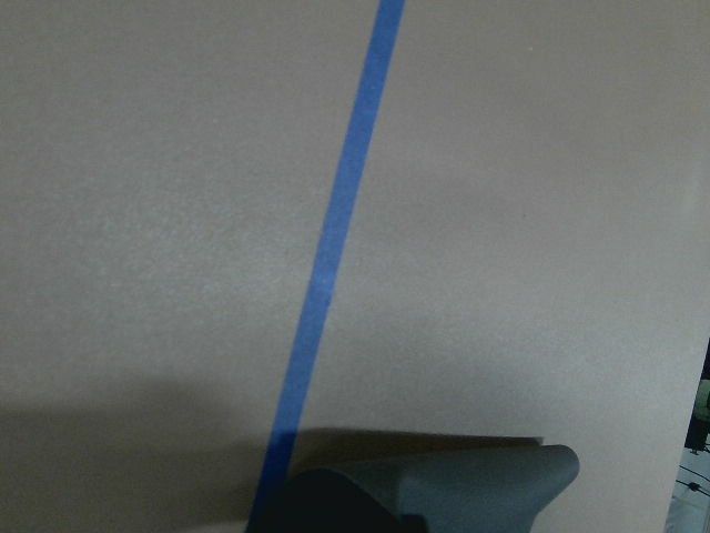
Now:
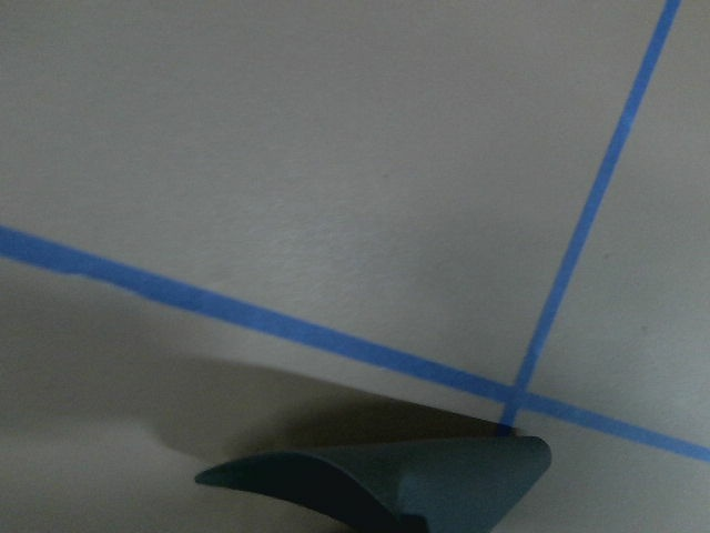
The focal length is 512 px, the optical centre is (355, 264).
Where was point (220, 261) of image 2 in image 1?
out of view
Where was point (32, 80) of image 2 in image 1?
out of view
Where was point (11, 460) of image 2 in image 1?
out of view
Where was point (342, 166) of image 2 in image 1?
out of view
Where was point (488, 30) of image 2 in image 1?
out of view
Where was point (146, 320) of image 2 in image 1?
out of view
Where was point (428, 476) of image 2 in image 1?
moved
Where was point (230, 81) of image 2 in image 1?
out of view
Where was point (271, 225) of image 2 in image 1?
out of view
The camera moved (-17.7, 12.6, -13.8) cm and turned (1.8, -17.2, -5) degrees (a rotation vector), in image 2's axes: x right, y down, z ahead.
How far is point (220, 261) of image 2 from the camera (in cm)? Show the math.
Match in image 1: out of view, so can't triangulate
Estimated depth ≈ 22.2 cm
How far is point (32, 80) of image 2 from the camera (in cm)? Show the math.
Match in image 1: out of view, so can't triangulate
Estimated depth ≈ 18.7 cm
